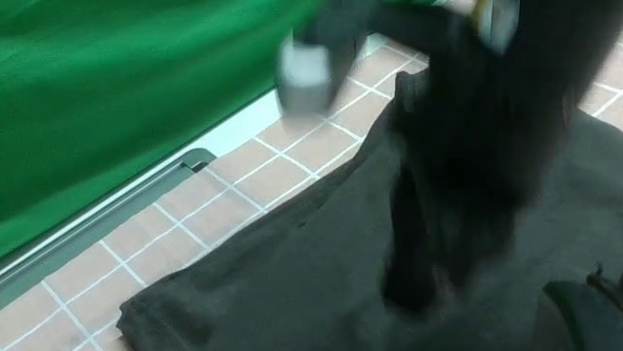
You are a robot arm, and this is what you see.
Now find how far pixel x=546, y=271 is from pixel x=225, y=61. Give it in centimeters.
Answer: 31 cm
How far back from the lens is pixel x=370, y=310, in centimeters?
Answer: 48 cm
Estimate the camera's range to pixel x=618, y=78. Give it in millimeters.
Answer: 629 mm
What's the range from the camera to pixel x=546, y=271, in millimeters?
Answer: 485 mm
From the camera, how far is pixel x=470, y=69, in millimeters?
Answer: 330 mm
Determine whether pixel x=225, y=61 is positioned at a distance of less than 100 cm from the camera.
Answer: yep
